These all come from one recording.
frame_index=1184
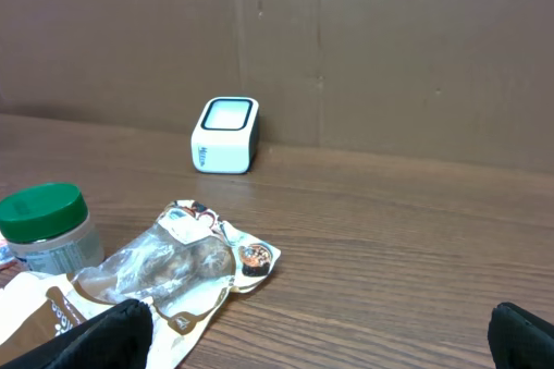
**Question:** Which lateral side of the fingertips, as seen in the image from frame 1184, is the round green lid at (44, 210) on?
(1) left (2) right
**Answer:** 1

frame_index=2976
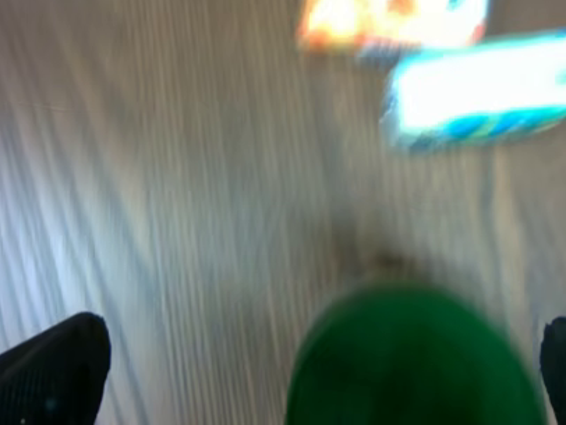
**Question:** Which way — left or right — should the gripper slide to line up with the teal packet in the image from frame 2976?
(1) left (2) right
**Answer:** 2

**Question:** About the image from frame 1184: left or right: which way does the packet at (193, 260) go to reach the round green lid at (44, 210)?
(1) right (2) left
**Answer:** 2

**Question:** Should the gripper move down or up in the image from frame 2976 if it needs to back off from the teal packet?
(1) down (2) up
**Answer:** 1

